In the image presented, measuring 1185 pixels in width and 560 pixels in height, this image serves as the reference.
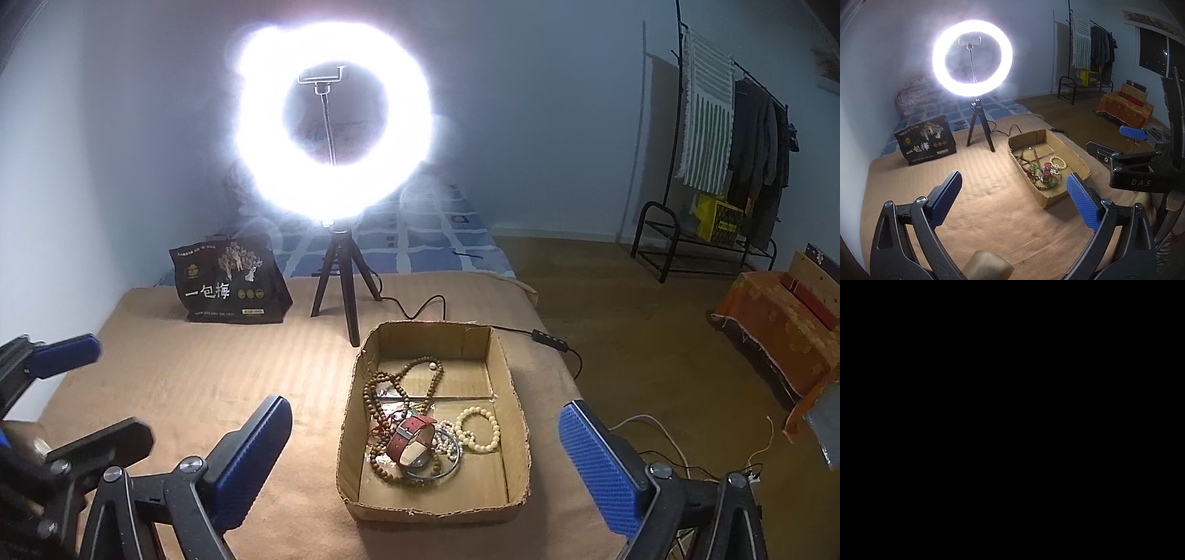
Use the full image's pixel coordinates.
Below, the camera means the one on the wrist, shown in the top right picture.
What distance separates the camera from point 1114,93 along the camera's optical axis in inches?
56.41

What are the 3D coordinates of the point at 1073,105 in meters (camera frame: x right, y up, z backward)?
(0.908, 0.459, -1.794)

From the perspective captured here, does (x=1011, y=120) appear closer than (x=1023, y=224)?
No

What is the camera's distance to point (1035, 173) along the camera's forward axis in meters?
0.409

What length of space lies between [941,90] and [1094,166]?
3.996 feet

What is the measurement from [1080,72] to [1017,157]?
7.053 feet

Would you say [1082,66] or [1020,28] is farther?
[1082,66]

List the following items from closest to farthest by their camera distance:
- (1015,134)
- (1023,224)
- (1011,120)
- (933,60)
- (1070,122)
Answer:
(1023,224), (933,60), (1015,134), (1011,120), (1070,122)

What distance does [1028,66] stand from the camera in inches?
71.04

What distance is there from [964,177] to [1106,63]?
8.732ft

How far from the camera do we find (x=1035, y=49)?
168.1 centimetres

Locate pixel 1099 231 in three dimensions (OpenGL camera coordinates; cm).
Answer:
(4.5, -4.9, -4.4)

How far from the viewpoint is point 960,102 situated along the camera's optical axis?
1.050m

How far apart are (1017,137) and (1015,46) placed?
64.58 inches

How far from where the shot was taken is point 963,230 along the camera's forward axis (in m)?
0.254

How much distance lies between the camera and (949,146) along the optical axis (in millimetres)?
484

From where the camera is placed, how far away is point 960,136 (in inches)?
23.77
